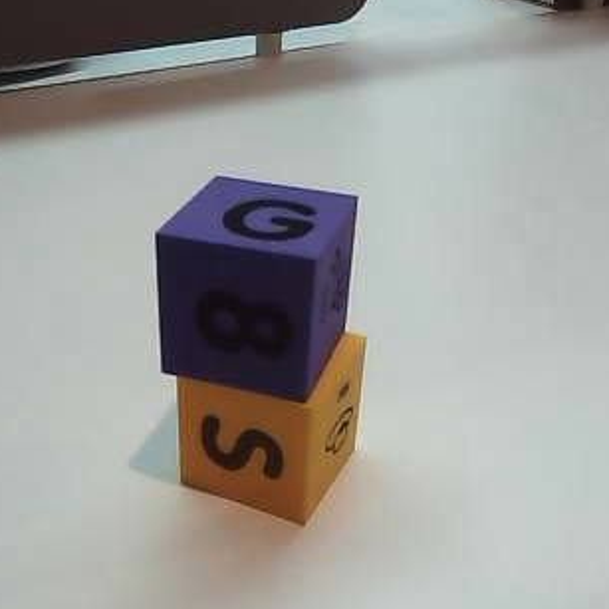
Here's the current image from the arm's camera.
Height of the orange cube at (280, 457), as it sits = 4.8 cm
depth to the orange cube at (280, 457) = 30.3 cm
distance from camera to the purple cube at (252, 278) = 26.9 cm
